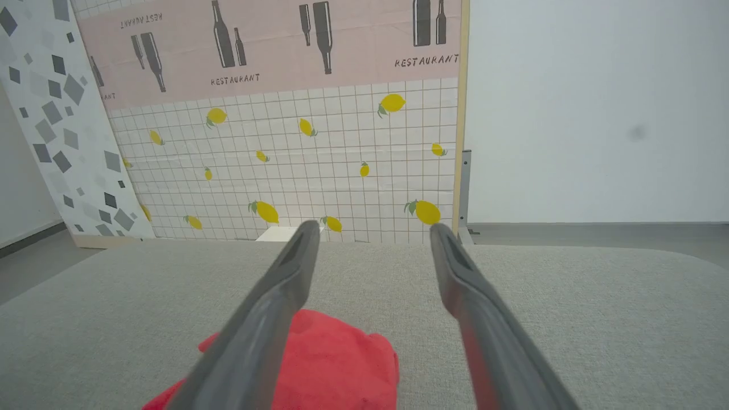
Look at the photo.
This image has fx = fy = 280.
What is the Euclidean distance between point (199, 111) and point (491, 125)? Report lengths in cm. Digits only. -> 100.4
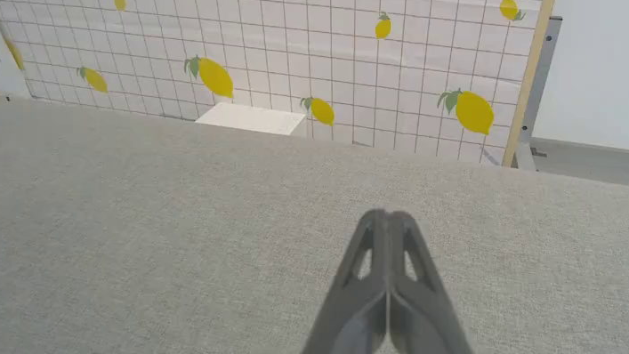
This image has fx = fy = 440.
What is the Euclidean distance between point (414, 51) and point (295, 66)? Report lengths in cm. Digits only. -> 26.3
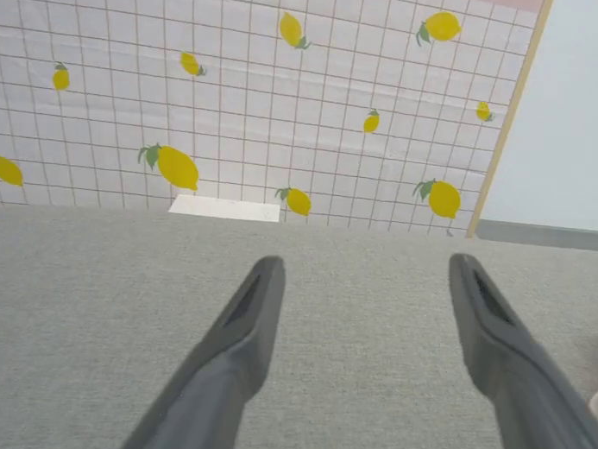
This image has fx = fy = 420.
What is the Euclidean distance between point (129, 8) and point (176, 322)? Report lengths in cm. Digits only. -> 70.8
